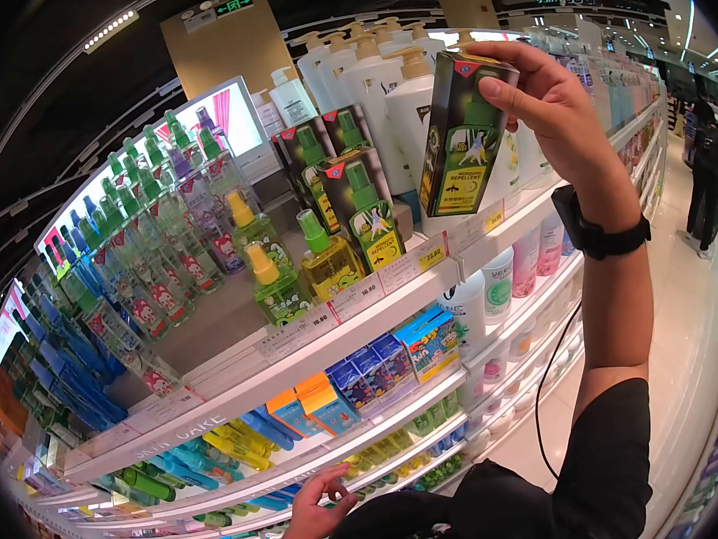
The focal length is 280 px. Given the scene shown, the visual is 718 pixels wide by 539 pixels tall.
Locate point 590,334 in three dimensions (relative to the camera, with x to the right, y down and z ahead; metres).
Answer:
(0.262, 0.074, 0.224)

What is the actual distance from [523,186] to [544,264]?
278mm

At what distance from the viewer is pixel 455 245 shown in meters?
0.33

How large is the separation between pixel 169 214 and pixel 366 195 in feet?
0.90

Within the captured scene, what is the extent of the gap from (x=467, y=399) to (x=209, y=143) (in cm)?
79.7

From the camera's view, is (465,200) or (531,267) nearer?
(465,200)

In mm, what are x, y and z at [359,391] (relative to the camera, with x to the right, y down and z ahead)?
(0, 194, 411)

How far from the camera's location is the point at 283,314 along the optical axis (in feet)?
0.94

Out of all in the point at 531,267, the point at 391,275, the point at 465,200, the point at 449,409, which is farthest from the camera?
the point at 449,409

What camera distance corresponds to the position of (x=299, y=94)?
57.6 cm

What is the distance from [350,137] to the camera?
334 mm

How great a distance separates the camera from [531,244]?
0.47 meters

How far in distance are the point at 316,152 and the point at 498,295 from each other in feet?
1.34

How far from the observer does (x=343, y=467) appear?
1.084 feet

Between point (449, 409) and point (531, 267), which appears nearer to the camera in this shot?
point (531, 267)

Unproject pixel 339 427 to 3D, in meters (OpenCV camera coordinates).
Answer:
(-0.035, 0.272, 0.422)

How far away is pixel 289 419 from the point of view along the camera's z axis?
42.0 cm

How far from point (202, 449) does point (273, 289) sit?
401 millimetres

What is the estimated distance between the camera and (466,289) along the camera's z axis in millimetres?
418

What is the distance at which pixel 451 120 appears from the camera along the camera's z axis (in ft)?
0.58

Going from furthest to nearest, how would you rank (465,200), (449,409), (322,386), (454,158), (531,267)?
(449,409)
(531,267)
(322,386)
(465,200)
(454,158)

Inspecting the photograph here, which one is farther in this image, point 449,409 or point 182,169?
point 449,409

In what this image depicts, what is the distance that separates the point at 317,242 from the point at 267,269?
5.9 cm
